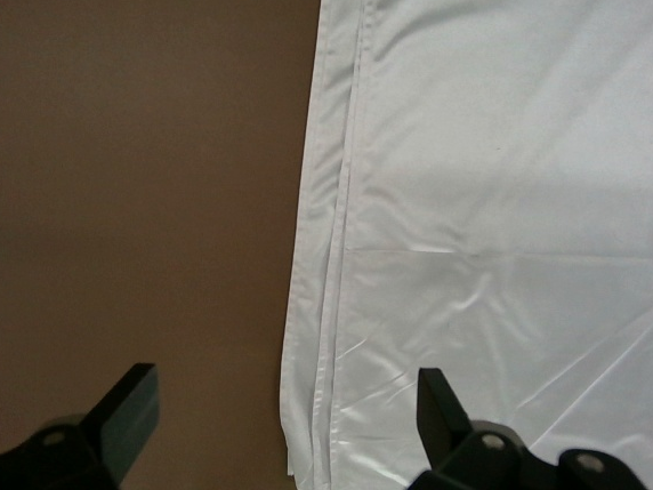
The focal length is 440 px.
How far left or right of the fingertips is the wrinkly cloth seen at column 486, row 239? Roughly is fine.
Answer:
It comes to 21 cm to the right.
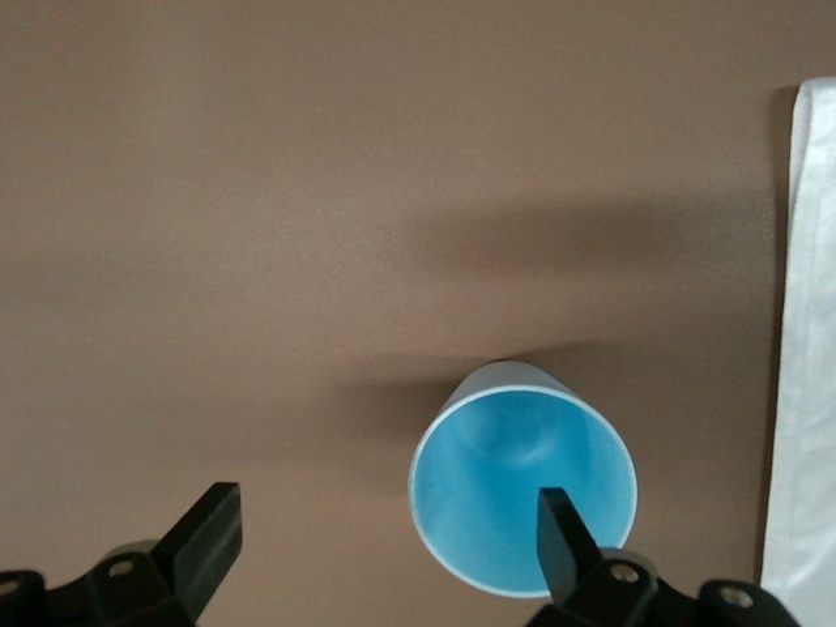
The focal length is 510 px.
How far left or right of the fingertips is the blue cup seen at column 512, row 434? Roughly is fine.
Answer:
It comes to 6 cm to the right.
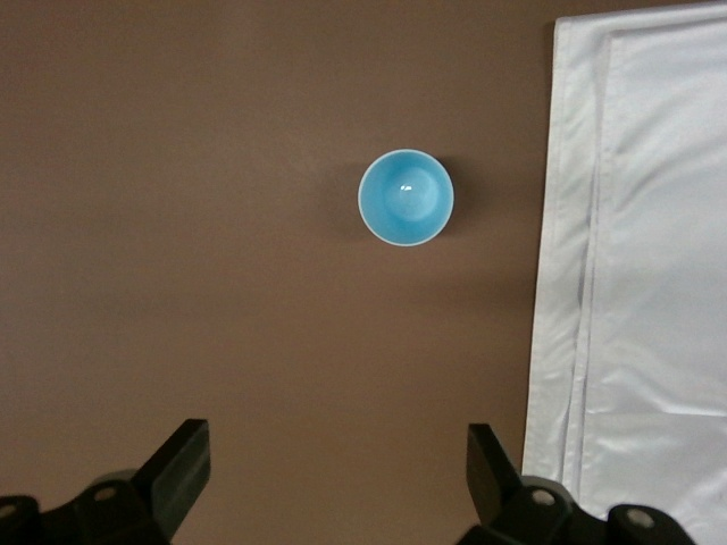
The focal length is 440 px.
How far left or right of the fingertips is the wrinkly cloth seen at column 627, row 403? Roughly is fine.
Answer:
It comes to 27 cm to the right.
